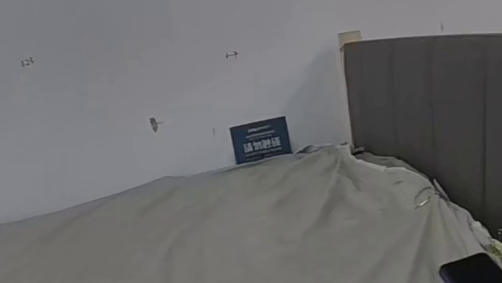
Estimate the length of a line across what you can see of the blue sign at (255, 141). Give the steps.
True span ~ 17.4 cm
Edges: (233, 146), (288, 134)
Span in the image = sqrt((288 - 233)**2 + (146 - 134)**2) = 56 px
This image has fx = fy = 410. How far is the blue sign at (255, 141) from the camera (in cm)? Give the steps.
Distance from the camera = focal length * true span / span in the image = 410 * 17.4 / 56 = 127.4 cm
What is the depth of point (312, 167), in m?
0.989
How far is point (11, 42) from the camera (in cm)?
106.9
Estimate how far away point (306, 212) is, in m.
0.749
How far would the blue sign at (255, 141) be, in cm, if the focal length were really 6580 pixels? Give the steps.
Distance from the camera = focal length * true span / span in the image = 6580 * 17.4 / 56 = 2044.5 cm
